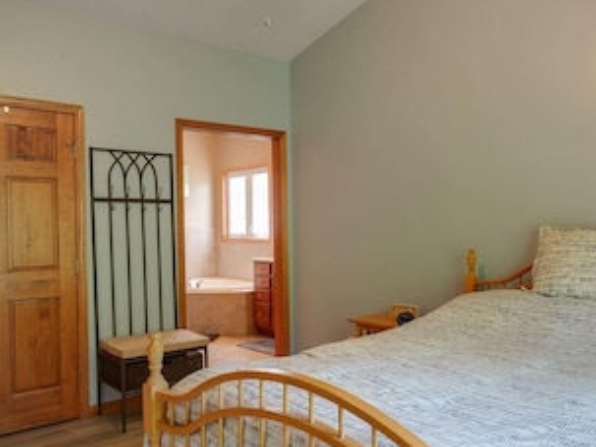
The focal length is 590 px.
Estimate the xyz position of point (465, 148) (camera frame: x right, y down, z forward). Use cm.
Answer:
(104, -46, 359)

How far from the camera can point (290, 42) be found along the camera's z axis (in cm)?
454

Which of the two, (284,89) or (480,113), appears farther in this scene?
(284,89)

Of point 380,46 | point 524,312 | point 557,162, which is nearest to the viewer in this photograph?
point 524,312

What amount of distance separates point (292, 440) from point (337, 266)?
299 centimetres

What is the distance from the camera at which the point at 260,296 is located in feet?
21.5

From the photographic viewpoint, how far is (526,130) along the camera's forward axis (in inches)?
130

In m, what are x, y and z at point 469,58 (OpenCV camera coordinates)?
(1.05, -1.00, 3.56)

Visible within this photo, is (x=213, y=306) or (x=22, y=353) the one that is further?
(x=213, y=306)

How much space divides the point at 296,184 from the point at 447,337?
2520 mm

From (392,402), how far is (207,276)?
19.9ft

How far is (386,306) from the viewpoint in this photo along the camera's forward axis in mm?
4093

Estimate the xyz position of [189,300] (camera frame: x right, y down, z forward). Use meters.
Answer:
(-1.20, 0.86, 6.57)

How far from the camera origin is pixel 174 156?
13.7 feet

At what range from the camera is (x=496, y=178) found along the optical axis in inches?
135

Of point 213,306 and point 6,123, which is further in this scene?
point 213,306

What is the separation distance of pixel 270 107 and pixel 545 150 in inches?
88.8

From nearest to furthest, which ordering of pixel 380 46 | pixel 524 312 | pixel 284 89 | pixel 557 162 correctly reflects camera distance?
1. pixel 524 312
2. pixel 557 162
3. pixel 380 46
4. pixel 284 89

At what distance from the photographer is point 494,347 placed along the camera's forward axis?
2.35 meters

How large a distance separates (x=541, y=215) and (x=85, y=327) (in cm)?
285

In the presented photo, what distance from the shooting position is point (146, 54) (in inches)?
159

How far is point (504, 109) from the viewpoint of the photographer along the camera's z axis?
3.39 meters

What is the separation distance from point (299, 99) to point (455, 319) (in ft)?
8.39
